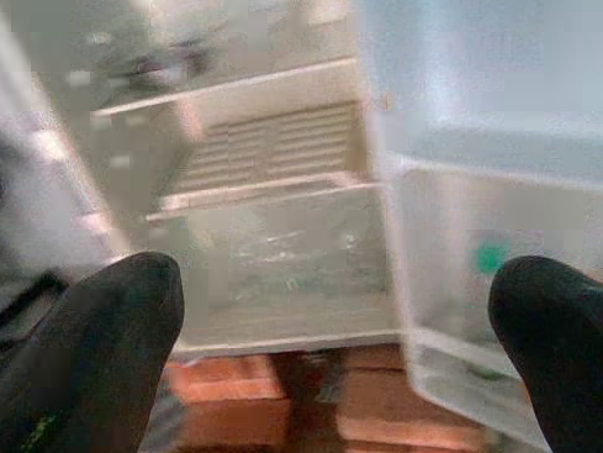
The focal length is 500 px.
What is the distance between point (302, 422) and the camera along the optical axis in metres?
0.953

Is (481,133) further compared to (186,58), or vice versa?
(186,58)

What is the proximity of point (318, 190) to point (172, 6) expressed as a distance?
1.403ft

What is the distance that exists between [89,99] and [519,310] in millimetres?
718

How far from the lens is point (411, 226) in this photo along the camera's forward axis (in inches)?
19.83

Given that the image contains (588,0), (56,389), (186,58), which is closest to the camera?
(56,389)

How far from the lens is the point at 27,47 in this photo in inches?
23.52

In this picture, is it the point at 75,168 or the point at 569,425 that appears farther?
the point at 75,168

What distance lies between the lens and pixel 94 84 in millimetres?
710

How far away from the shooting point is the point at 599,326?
0.068 meters

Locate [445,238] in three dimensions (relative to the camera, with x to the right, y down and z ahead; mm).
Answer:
(161, 14, 555)

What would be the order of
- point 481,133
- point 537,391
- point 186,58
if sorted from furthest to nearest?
point 186,58, point 481,133, point 537,391

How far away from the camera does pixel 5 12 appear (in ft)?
1.881

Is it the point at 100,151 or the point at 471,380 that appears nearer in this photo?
the point at 471,380

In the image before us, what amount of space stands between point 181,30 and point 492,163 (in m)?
0.662

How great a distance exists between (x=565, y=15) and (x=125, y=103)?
54.0 cm

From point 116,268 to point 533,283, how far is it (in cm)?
7.2

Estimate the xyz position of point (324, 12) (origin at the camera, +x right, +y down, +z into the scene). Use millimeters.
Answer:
(39, -353, 841)

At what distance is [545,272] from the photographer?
0.283ft

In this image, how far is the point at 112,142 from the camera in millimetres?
742

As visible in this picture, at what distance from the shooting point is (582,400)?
0.072 meters

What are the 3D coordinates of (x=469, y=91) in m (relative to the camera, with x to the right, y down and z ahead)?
(0.149, -0.119, 0.445)

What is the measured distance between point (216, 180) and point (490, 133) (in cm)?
46.6
